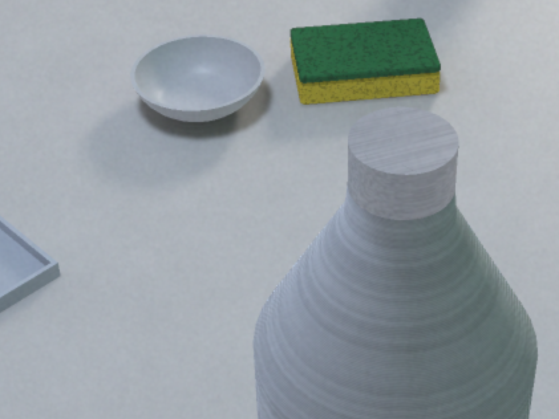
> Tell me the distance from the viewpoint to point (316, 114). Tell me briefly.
Roughly 85.7 cm.
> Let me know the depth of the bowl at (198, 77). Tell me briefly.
88.8 cm or so.
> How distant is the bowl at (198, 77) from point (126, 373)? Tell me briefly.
Approximately 27.9 cm.
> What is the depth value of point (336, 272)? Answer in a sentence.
It's roughly 34.4 cm from the lens.
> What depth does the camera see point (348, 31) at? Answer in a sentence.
It's roughly 89.1 cm from the lens.
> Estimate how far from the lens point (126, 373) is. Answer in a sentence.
The depth is 68.2 cm.
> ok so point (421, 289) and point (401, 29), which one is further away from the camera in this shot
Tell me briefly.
point (401, 29)
